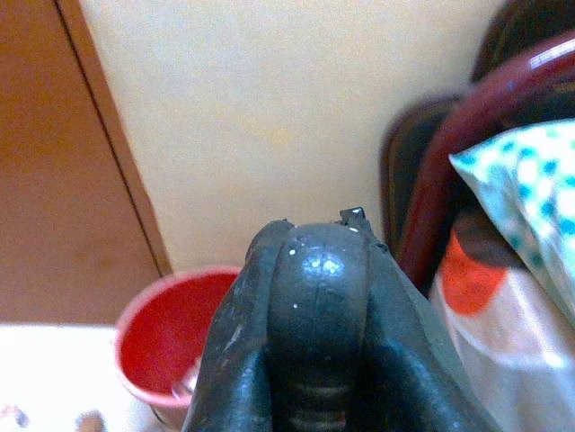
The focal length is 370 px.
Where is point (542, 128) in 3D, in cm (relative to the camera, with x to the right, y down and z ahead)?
(25.9, -8.3, 36.7)

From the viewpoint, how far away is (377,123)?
0.551 metres

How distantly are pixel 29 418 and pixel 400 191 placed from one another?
950 millimetres

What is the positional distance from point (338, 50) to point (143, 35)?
275 millimetres

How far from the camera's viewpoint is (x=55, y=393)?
86.8 centimetres

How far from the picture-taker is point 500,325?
1.213 feet

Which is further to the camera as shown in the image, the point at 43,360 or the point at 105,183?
the point at 43,360

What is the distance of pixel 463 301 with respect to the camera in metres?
0.426

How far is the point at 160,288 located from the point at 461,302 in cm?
51.5

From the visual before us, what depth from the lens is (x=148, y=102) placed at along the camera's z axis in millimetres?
574

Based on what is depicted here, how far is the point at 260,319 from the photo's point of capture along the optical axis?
0.060m

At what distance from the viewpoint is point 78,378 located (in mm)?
895

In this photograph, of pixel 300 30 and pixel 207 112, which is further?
pixel 207 112

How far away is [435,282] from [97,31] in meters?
0.595

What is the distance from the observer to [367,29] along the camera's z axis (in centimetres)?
48.0

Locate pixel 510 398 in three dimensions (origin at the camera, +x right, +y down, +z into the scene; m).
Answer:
(0.220, 0.184, 0.355)

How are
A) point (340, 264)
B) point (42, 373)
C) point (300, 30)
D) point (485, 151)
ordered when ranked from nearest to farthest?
point (340, 264) → point (485, 151) → point (300, 30) → point (42, 373)

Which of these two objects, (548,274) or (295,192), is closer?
(548,274)

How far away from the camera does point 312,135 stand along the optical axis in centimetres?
57.5

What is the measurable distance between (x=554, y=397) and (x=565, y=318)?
0.224 feet

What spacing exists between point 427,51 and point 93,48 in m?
0.474

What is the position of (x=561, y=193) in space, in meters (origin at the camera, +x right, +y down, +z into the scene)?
(0.238, -0.014, 0.314)

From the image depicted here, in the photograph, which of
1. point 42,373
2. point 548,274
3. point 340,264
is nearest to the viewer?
point 340,264
